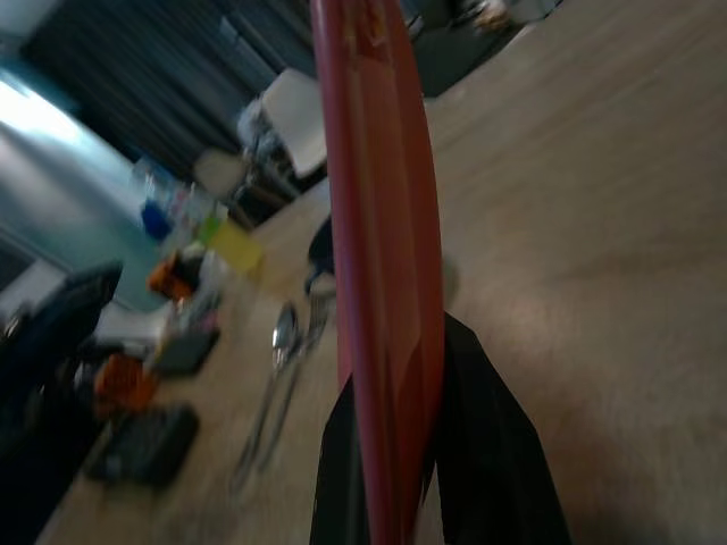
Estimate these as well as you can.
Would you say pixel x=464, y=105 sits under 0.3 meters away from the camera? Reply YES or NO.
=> NO
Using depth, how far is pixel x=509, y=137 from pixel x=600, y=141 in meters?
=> 0.098 meters
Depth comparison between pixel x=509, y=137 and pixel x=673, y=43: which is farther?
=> pixel x=509, y=137
